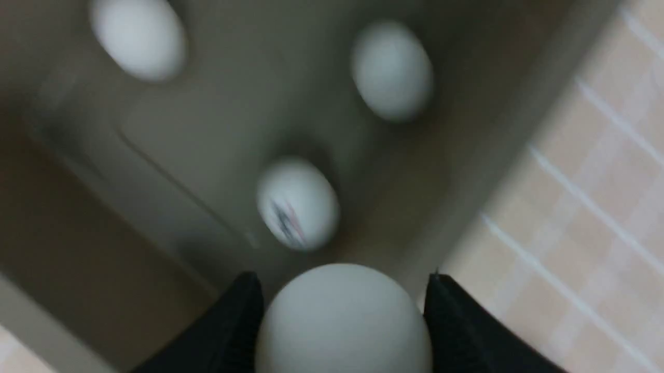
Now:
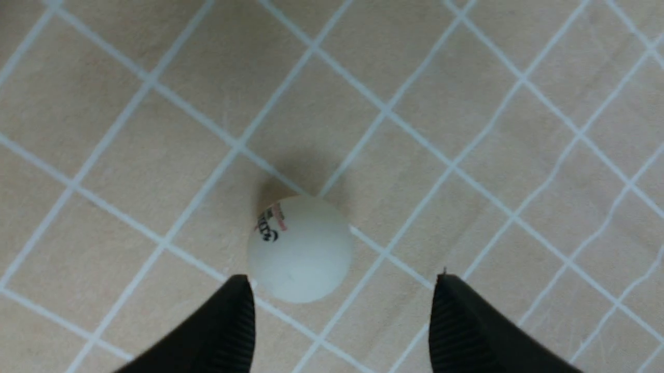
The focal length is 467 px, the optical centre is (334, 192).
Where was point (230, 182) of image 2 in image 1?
hidden
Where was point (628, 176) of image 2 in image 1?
out of view
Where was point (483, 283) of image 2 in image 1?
out of view
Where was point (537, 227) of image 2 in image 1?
out of view
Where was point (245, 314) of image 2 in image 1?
on the gripper
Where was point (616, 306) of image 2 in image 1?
out of view
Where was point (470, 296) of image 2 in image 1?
on the gripper
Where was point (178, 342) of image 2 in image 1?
on the gripper
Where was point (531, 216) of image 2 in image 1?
out of view
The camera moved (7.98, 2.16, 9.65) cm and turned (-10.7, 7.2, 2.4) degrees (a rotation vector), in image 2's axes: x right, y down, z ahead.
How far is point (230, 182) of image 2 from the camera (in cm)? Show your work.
Match in image 1: hidden, so can't triangulate
Depth ≈ 18.7 cm
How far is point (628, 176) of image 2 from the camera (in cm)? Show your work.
Match in image 1: out of view, so can't triangulate
Depth ≈ 22.2 cm
